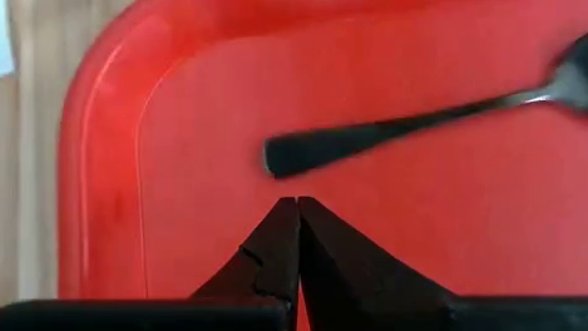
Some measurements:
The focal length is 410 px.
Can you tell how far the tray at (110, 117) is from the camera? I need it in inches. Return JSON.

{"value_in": 5.9}

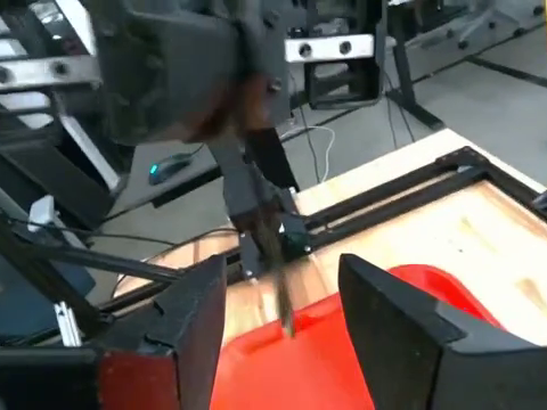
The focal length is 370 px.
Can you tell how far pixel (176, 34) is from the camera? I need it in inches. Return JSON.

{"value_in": 4.7}

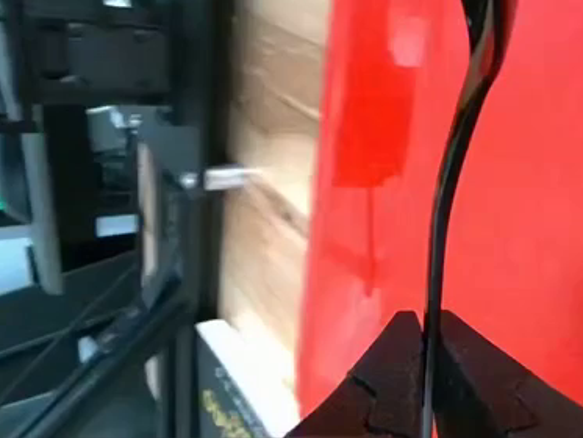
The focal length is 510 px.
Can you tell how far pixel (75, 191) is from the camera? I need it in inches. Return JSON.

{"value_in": 25.6}

